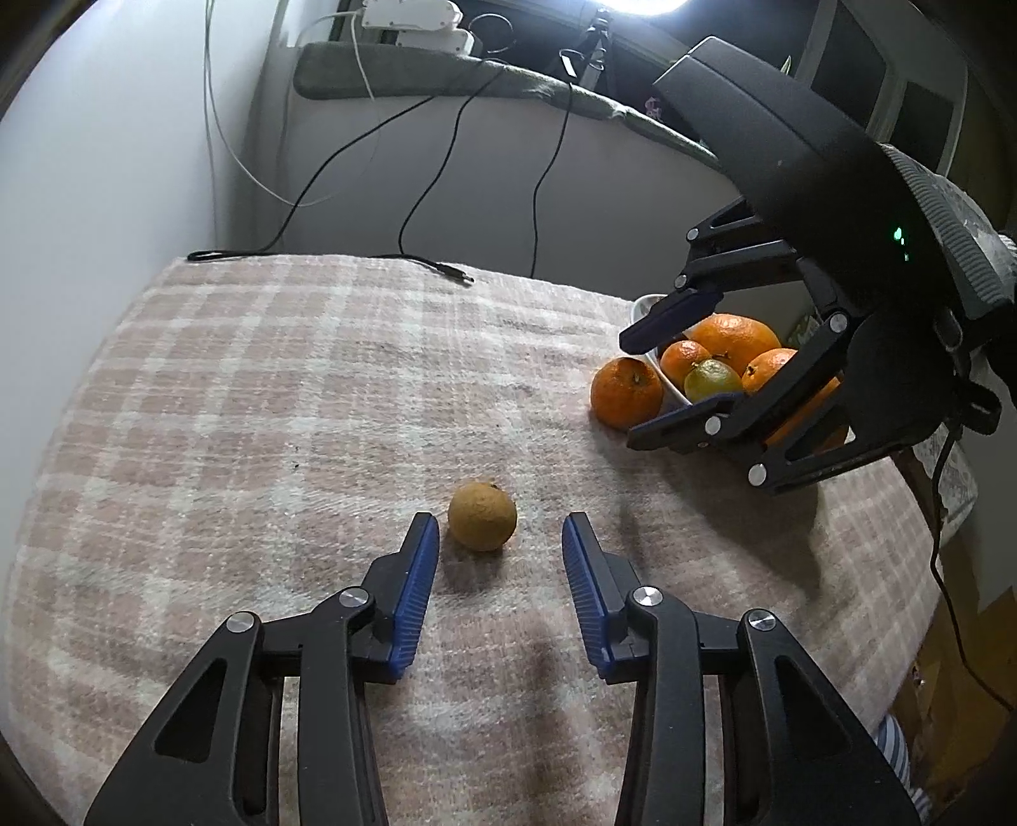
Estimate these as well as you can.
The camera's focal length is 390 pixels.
Prompt: Which sits further from the lens, the small dull yellow-brown fruit or the table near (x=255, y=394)?
Response: The table.

Prompt: I need the actual distance from the table to the small dull yellow-brown fruit near (x=482, y=515), not the on-screen one.
Response: Approx. 0.12 m.

